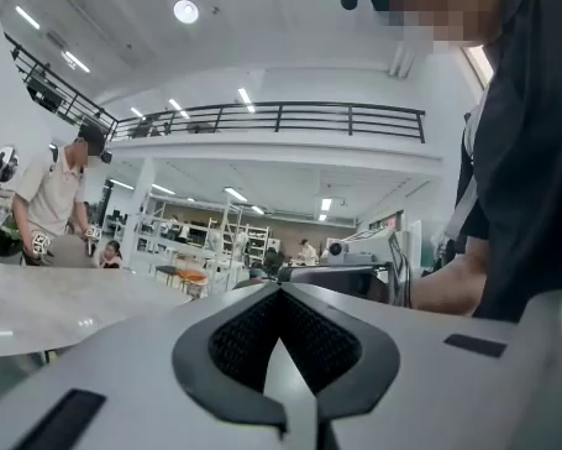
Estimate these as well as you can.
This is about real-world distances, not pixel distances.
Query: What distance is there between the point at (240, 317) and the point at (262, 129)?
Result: The Euclidean distance from the point at (240, 317) to the point at (262, 129) measures 3.41 m.
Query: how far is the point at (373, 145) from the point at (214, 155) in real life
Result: As the crow flies, the point at (214, 155) to the point at (373, 145) is 2.57 m.
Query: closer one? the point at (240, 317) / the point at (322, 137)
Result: Between the point at (240, 317) and the point at (322, 137), the one closer to the camera is the point at (240, 317).
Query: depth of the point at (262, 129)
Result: From where the picture was taken, the point at (262, 129) is about 3.00 m away.
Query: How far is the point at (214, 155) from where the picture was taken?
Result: Looking through the camera, the point at (214, 155) is about 2.89 m away.
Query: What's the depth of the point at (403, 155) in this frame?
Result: Relative to the camera, the point at (403, 155) sits at a depth of 2.39 m.
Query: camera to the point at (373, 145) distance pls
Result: The range from the camera to the point at (373, 145) is 2.41 m.
